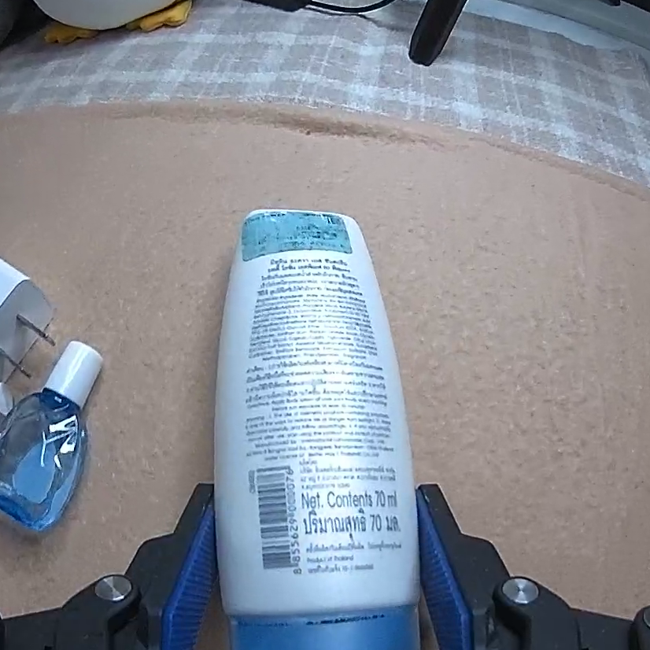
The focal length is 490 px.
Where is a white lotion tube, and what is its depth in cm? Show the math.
Pixel: (314, 393)
Opposite edges: (214, 481), (412, 471)
Span in pixels = sqrt((412 - 214)^2 + (481 - 471)^2) = 198 px
Physical span ≈ 4.5 cm
Depth = focal length * physical span / span in pixels = 490 * 4.5 / 198 = 11.1 cm
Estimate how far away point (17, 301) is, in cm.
13.2
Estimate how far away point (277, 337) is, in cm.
11.3
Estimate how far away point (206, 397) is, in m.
0.139
